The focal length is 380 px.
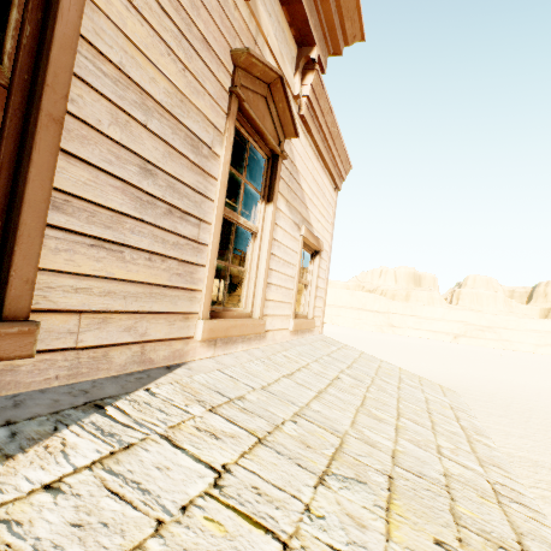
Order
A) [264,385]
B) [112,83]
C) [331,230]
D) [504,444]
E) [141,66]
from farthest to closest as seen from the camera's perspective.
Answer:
[504,444] → [331,230] → [264,385] → [141,66] → [112,83]

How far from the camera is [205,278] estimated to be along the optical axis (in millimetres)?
2728

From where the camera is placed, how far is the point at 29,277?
145 cm

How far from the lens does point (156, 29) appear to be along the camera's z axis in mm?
2018

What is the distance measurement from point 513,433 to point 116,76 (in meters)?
20.3

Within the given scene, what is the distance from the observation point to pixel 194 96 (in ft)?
7.89

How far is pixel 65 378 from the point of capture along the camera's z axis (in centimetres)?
169

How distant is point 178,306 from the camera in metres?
2.46

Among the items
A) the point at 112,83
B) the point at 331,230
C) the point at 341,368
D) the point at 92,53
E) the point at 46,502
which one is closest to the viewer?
the point at 46,502

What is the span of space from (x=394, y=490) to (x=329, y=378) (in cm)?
183

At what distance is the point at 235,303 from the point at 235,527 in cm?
268

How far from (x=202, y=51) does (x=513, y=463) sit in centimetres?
1565

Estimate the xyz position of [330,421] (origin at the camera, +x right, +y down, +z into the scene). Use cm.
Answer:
(36, 96, 254)

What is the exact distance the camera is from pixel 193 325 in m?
2.66

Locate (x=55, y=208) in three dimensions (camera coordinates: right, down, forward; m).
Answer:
(-0.88, -0.27, 1.56)

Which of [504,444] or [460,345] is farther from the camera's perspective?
[460,345]

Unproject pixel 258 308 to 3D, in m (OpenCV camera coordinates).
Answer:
(-0.17, 0.32, 3.78)

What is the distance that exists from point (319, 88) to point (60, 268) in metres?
3.94

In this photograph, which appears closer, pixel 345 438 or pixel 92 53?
pixel 92 53

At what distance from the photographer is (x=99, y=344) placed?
73.0 inches

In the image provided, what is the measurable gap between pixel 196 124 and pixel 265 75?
3.74ft

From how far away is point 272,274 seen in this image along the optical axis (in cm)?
410

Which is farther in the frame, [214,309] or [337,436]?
[214,309]
